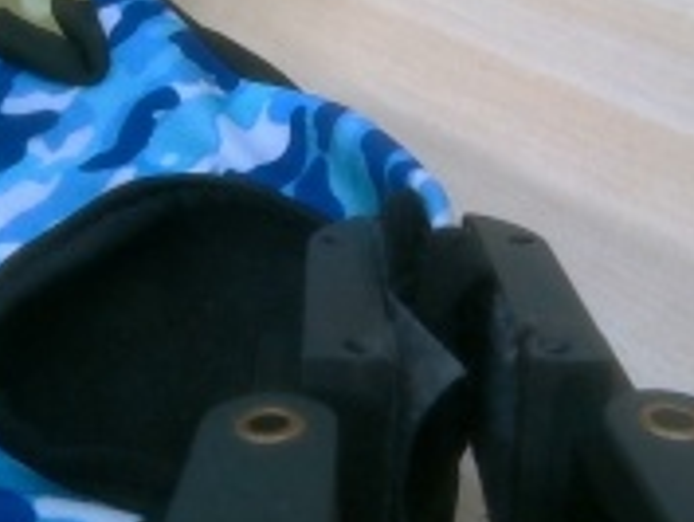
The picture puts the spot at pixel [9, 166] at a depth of 105 millimetres.
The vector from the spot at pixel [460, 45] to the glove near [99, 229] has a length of 126 millimetres.
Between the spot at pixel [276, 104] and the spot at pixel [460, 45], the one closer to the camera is the spot at pixel [276, 104].
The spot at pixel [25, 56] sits 114 millimetres from the camera.
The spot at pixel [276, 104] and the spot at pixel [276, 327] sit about 27 millimetres from each other.
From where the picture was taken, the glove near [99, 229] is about 94 millimetres away.
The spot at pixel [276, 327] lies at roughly 95 millimetres from the camera.
